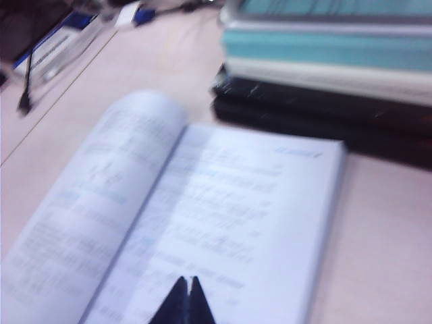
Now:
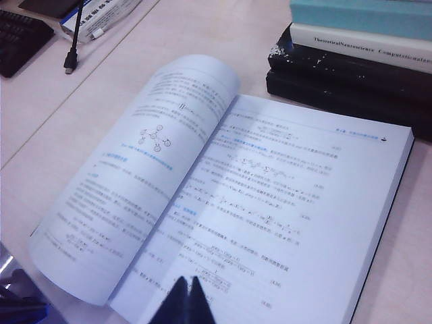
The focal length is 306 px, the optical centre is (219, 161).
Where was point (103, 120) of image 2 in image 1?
[58, 160]
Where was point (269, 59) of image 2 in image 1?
[209, 91]
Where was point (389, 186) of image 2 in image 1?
[324, 196]
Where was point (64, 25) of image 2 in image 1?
[15, 70]
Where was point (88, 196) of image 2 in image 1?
[42, 238]
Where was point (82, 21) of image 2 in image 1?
[33, 65]
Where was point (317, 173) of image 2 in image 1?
[263, 191]
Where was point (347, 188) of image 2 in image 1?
[289, 202]
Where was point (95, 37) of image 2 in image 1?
[47, 79]
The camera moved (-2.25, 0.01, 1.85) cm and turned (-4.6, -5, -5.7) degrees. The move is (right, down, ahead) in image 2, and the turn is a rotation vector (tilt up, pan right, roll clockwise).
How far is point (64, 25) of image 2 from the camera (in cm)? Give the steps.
In image 1: (15, 70)
Lens distortion: small
Without the rotation = (15, 70) rotated by (4.6, 5, 5.7) degrees = (57, 30)
Disparity in x = 57 - 64 = -7 px, too small to triangulate
Depth ≈ 60.5 cm
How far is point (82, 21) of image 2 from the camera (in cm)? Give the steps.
In image 1: (33, 65)
Lens distortion: small
Without the rotation = (33, 65) rotated by (4.6, 5, 5.7) degrees = (74, 26)
Disparity in x = 74 - 82 = -8 px, too small to triangulate
Depth ≈ 58.9 cm
